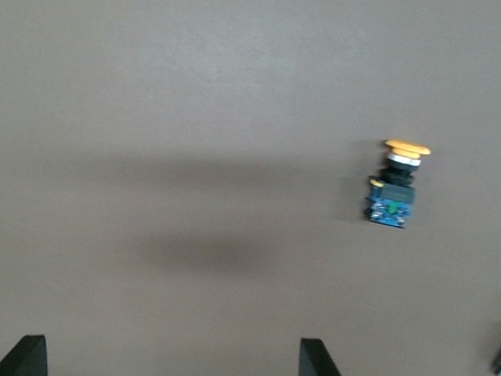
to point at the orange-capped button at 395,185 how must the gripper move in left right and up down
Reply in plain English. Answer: Go 19.4 centimeters to the right and 3.7 centimeters up.
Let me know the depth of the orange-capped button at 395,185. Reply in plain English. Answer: 41.0 centimeters.
